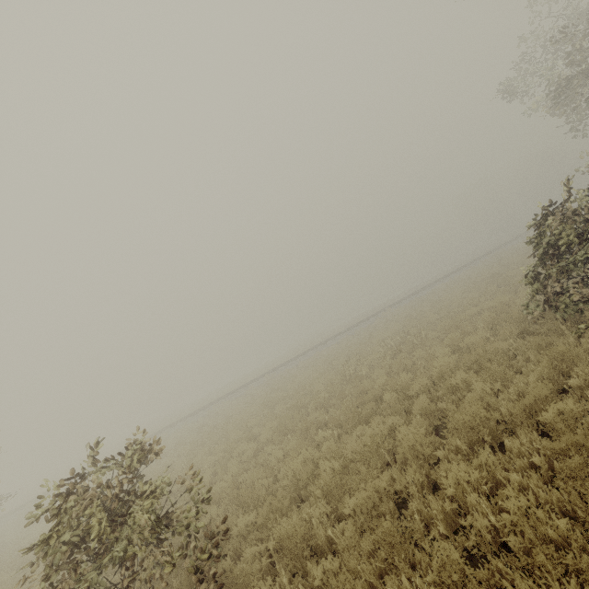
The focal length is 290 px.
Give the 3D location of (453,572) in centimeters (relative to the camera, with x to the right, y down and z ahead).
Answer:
(162, 283, 300)

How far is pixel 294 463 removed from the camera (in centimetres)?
691

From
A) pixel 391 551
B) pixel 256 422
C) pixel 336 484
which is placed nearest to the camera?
pixel 391 551

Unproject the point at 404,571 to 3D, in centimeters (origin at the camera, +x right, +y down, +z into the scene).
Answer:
(127, 318, 339)

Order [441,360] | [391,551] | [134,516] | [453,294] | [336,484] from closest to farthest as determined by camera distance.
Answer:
[391,551] → [134,516] → [336,484] → [441,360] → [453,294]

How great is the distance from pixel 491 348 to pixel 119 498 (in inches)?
345

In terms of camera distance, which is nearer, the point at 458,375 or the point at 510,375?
the point at 510,375

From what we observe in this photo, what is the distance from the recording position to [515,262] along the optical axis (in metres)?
20.7

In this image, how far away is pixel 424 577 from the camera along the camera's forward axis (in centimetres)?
332

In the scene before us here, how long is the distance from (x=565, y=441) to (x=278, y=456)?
6.63 meters

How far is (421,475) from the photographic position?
14.9 feet

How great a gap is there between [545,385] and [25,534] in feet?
76.5

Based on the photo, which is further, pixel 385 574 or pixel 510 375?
pixel 510 375

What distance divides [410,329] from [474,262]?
972 inches

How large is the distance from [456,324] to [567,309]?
4500 millimetres

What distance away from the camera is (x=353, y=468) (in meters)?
6.08

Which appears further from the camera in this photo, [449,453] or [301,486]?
[301,486]

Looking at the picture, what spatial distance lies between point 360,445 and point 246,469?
15.0 ft

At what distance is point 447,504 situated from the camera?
394 centimetres

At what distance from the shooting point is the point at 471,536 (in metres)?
3.41

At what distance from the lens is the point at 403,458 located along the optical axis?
226 inches

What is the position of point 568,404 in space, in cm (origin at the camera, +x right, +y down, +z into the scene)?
(411, 165, 442)
